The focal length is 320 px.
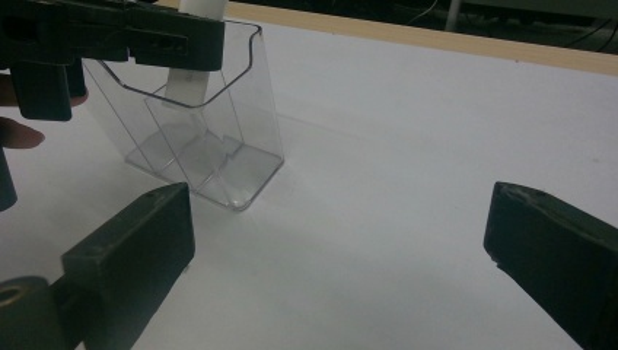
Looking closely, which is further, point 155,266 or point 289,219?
point 289,219

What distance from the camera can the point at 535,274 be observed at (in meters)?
0.072

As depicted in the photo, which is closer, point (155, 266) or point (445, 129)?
point (155, 266)

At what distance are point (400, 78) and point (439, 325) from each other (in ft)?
0.760

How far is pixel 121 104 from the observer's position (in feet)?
0.614

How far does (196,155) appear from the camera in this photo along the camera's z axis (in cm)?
18.4

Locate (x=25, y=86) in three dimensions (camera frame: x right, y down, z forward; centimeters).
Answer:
(-11.0, -3.4, 12.3)

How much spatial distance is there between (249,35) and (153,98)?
63 mm

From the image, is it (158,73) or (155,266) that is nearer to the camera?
(155,266)

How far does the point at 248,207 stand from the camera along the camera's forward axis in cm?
21.8

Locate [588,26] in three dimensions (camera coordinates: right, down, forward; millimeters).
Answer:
(1358, -716, 1532)

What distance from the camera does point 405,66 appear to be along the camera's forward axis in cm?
32.5

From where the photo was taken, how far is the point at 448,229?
194 mm

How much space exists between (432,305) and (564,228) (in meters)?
0.116

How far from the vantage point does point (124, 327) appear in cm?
6.1

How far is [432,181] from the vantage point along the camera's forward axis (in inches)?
8.67

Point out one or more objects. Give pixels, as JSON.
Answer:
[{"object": "clear plastic holder", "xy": [210, 146]}]

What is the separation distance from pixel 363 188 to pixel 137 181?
17.3cm
